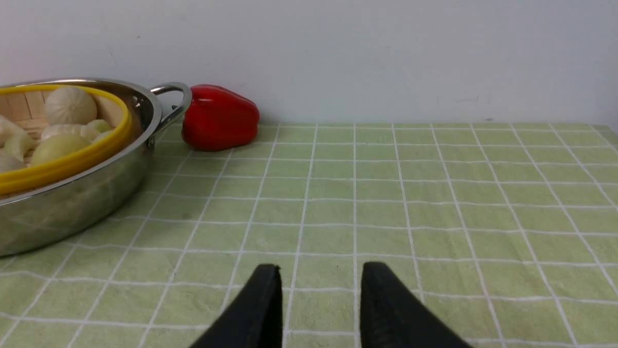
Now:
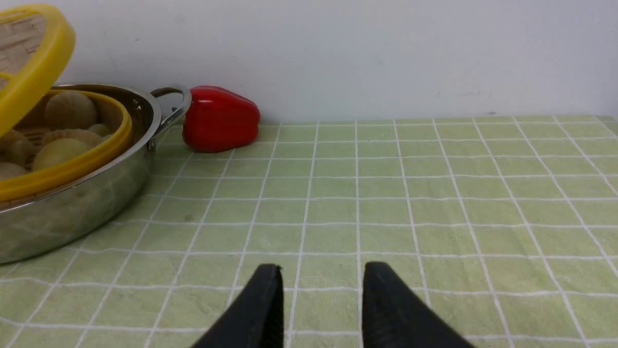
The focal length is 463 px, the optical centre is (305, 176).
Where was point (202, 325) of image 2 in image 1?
[198, 322]
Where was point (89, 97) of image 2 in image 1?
[89, 93]
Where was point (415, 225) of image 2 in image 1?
[411, 228]
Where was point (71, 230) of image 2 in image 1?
[68, 225]
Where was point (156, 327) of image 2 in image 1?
[152, 323]
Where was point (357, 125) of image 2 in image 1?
[355, 127]
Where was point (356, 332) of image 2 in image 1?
[352, 332]
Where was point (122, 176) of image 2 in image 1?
[120, 172]
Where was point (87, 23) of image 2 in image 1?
[89, 19]
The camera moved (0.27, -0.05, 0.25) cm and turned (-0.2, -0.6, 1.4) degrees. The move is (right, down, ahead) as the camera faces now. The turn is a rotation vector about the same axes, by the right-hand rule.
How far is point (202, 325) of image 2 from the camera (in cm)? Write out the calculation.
Same point in image 1: (198, 322)
Lens distortion: small
Corrected for the turn = (198, 322) rotated by (0.2, 0.6, -1.4) degrees = (207, 322)
Parallax in x = 207 - 202 = 5 px, too small to triangulate
Estimated depth ≈ 32.5 cm
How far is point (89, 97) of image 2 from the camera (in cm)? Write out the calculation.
Same point in image 1: (89, 93)
Lens distortion: small
Corrected for the turn = (89, 93) rotated by (0.2, 0.6, -1.4) degrees = (93, 97)
Parallax in x = 93 - 89 = 4 px, too small to triangulate
Estimated depth ≈ 49.5 cm
